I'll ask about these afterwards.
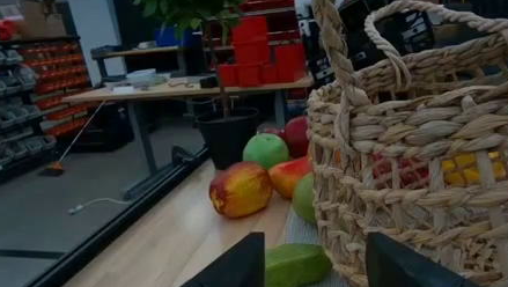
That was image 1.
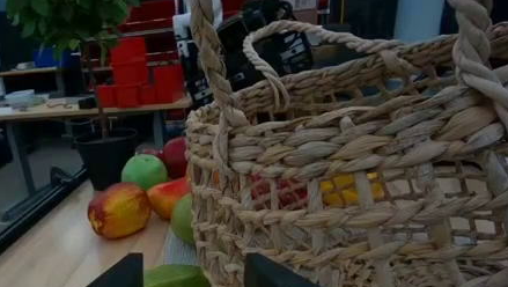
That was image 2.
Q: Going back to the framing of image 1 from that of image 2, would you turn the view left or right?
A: left
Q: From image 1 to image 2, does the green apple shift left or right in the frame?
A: left
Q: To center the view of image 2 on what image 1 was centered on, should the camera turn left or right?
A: left
